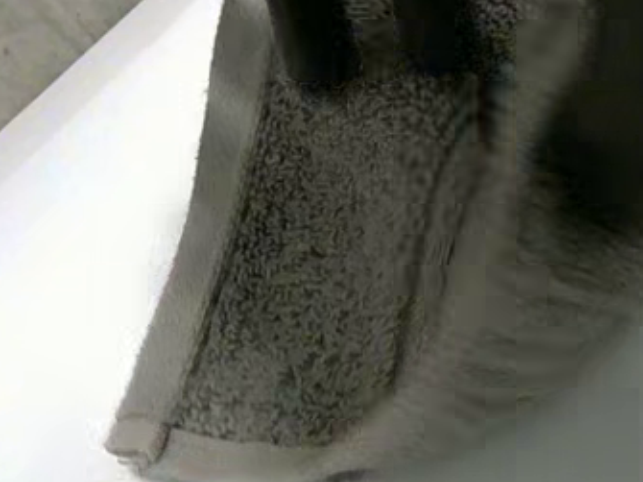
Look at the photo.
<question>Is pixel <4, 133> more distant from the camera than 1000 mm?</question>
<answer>No</answer>
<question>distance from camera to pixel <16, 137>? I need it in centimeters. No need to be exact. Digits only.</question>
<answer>52</answer>
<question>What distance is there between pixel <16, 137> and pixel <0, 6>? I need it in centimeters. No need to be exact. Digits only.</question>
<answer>11</answer>
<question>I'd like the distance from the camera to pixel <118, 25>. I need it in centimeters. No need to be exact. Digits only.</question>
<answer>59</answer>
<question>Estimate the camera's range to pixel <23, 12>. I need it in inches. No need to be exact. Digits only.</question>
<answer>22</answer>
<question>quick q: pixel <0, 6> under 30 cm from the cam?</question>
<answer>No</answer>
